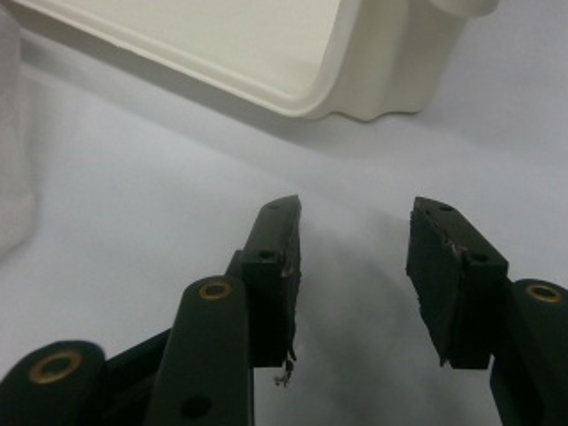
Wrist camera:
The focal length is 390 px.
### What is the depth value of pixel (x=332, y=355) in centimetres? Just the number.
10

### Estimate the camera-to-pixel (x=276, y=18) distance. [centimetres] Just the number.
19

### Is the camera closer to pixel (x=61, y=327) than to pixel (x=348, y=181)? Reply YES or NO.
YES

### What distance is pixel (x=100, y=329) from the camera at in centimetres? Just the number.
11

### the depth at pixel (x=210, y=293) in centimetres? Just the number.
7

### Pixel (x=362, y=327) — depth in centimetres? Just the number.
11

